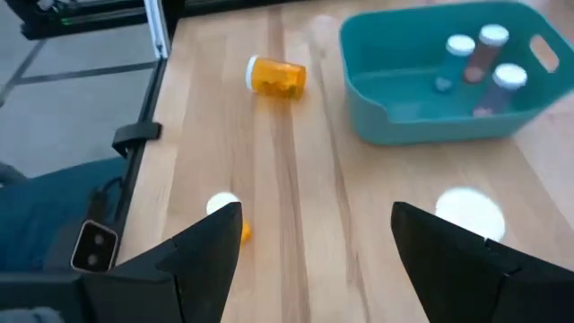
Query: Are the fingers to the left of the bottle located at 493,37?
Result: Yes
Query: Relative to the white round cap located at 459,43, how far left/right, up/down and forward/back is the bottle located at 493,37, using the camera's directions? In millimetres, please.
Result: 36 millimeters right, then 7 millimeters up, then 0 millimeters forward
